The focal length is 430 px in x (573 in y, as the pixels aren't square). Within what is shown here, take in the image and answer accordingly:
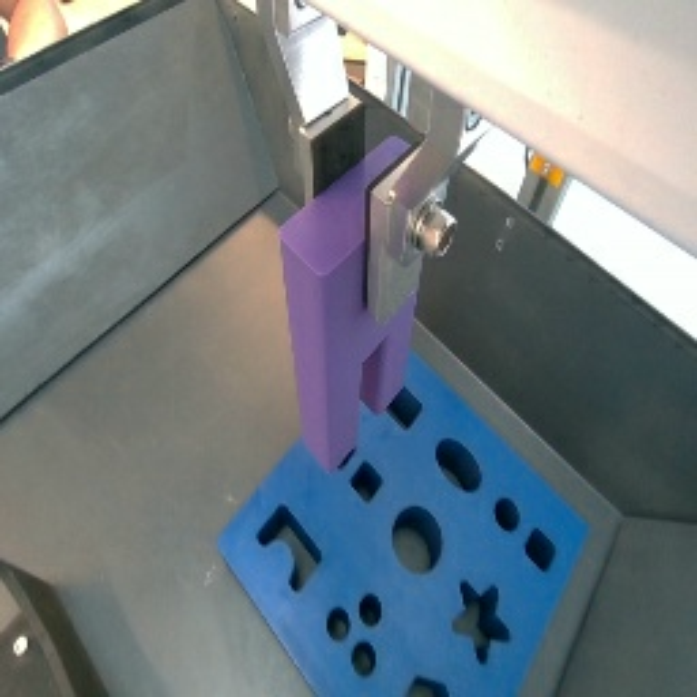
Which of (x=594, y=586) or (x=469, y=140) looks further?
(x=594, y=586)

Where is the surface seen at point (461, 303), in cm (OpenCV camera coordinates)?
(13.3, -3.7, 46.8)

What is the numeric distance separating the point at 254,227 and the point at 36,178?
9.44 inches

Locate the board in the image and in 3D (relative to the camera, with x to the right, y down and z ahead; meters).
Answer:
(450, 578), at (0.090, 0.141, 0.345)

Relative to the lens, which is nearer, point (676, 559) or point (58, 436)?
point (676, 559)

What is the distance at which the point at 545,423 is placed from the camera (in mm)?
446

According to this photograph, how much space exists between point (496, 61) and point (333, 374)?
4.12 inches

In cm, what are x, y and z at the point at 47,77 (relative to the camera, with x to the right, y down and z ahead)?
(-31.0, -21.5, 44.5)

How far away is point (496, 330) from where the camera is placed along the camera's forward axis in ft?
1.48

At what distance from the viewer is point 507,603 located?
1.112 ft

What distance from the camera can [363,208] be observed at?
13.5 centimetres

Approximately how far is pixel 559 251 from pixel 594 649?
259mm

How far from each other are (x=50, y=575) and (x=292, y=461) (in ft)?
0.77

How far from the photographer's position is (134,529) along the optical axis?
1.311 ft

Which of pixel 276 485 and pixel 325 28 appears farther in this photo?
pixel 276 485

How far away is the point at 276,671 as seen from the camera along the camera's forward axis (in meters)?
0.36

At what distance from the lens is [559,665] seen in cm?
36.5

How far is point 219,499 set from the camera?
41.4cm
